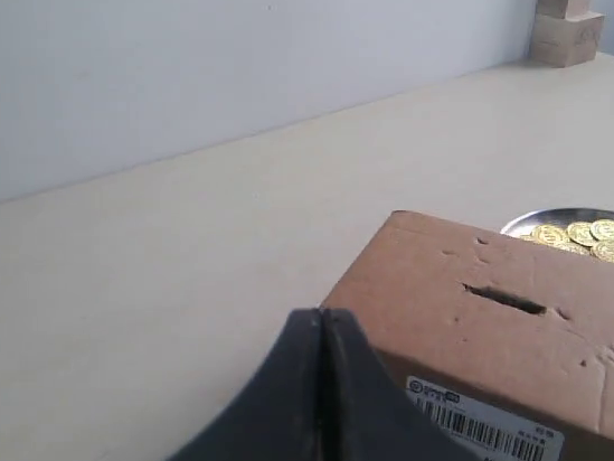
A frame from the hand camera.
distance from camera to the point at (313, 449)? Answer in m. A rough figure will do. 0.07 m
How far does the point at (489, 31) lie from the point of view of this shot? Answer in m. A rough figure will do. 0.90 m
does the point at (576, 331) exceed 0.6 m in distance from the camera no
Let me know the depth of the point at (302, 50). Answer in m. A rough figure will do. 0.74 m
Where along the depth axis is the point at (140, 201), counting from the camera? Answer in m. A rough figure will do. 0.63 m
